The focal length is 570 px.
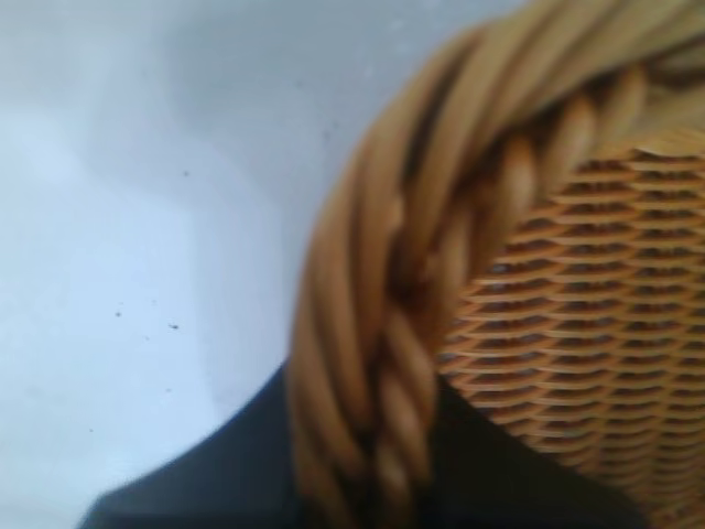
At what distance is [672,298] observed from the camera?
0.168 meters

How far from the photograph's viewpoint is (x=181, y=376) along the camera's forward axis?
15.4 centimetres

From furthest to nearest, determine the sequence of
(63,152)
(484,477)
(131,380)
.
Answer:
(131,380)
(63,152)
(484,477)

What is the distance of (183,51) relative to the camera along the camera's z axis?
13.0 cm

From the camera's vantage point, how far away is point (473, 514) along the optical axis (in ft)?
0.176

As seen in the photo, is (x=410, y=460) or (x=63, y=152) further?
(x=63, y=152)

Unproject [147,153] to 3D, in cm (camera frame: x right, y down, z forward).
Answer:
(-5.0, -2.3, 13.4)

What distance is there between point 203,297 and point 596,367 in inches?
4.53

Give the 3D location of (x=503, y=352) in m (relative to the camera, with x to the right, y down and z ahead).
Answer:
(0.041, 0.029, 0.162)

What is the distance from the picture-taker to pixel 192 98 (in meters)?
0.133

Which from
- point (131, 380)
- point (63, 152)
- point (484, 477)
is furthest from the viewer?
point (131, 380)

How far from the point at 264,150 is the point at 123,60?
3.6 cm

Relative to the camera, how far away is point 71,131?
0.129m

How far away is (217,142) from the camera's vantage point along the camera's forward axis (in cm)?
13.7

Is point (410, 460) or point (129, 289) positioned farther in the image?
point (129, 289)

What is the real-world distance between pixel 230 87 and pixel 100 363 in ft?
0.254

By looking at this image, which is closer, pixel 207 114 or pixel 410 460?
pixel 410 460

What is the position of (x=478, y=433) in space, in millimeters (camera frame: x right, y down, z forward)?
(16, 25, 77)

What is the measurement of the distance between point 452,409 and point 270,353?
83mm

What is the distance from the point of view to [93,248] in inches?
5.43

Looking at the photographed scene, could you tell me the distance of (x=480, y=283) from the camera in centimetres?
15.2

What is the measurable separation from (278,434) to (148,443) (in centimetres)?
9.8

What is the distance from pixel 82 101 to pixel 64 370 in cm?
6.8
